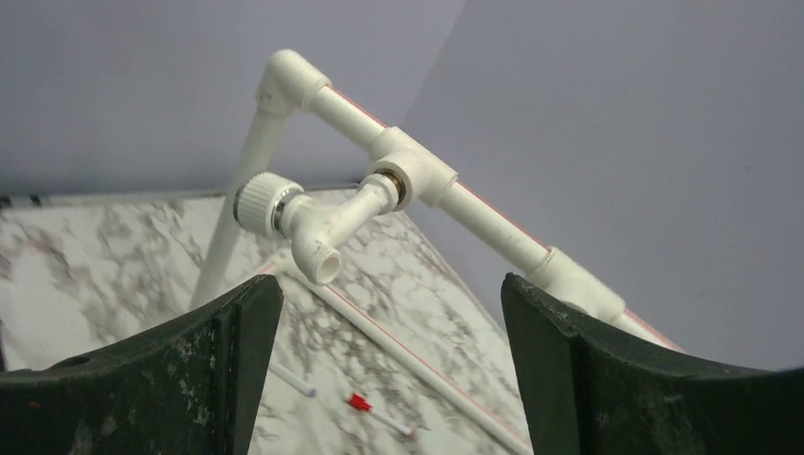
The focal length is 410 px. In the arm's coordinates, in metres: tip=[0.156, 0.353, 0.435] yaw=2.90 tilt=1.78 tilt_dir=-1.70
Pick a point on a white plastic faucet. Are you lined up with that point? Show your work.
White plastic faucet: at (266, 204)
Going straight down, the gripper lands: below the image
Error right in the image ≈ -0.056 m
Error up in the image ≈ 0.083 m
Image right, in the arm's axes = (cos(yaw), sin(yaw)) = (cos(2.90), sin(2.90)) = (-0.971, 0.239)
Image up, in the arm's axes = (-sin(yaw), cos(yaw)) = (-0.239, -0.971)
Move = error right × image right + error up × image up = -0.056 × (-0.971, 0.239) + 0.083 × (-0.239, -0.971) = (0.035, -0.094) m
Goal = tip + move = (0.156, 0.353) + (0.035, -0.094) = (0.191, 0.259) m
Distance to move = √(0.035² + (-0.094)²) = 0.100 m
Lined up (within 0.02 m)? 0.100 ≥ 0.02, so no
